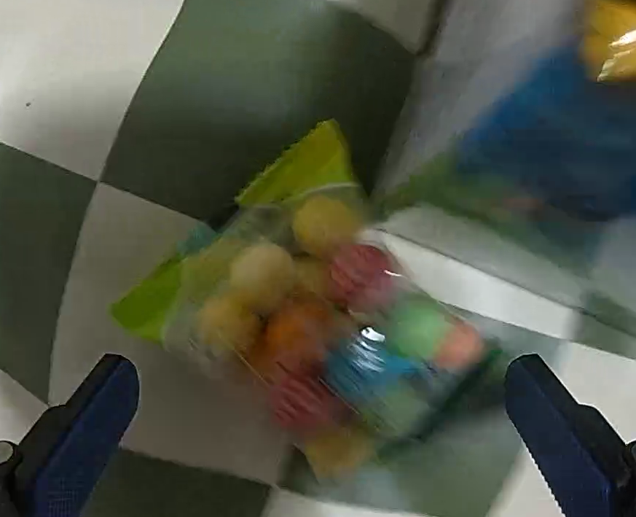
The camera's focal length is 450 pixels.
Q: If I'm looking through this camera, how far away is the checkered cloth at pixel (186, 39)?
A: 12 cm
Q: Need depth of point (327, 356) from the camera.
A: 11 cm
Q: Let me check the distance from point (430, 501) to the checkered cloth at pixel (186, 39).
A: 17 cm
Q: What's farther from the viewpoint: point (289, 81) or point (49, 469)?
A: point (289, 81)
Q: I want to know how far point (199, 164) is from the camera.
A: 12 cm
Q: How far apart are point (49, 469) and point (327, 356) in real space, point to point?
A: 7 cm
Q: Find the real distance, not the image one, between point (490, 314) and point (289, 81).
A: 9 cm
